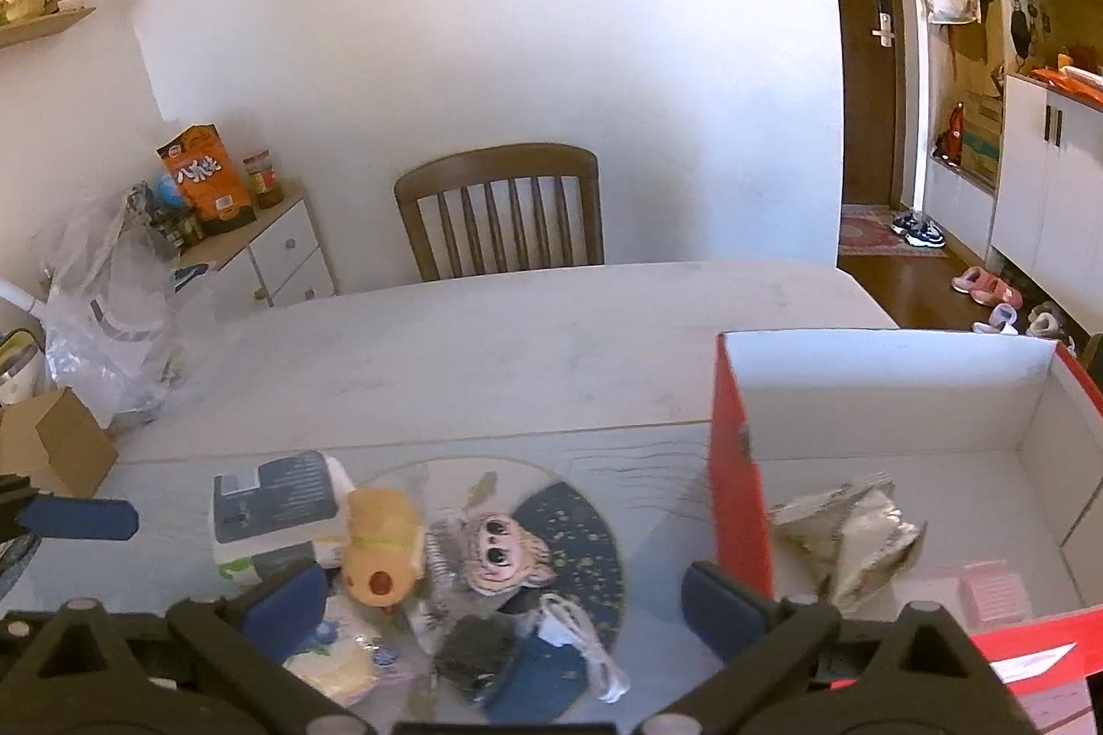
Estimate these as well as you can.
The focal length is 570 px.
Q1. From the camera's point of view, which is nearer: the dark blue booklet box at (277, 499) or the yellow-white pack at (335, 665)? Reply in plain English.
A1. In the comparison between the dark blue booklet box at (277, 499) and the yellow-white pack at (335, 665), the closer to the camera is the yellow-white pack.

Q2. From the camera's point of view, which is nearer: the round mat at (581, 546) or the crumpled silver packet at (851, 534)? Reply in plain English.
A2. In the comparison between the round mat at (581, 546) and the crumpled silver packet at (851, 534), the closer to the camera is the crumpled silver packet.

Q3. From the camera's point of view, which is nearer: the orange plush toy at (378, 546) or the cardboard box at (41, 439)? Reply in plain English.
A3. In the comparison between the orange plush toy at (378, 546) and the cardboard box at (41, 439), the closer to the camera is the orange plush toy.

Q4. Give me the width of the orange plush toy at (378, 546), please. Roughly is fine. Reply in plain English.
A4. The width of the orange plush toy at (378, 546) is 5 cm.

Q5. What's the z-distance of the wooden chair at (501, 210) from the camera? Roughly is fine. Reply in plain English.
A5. Seen from the camera, the wooden chair at (501, 210) lies at a depth of 124 cm.

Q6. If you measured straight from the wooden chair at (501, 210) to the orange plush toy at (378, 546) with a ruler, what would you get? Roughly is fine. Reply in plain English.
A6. Between the wooden chair at (501, 210) and the orange plush toy at (378, 546), the distance is 109 cm.

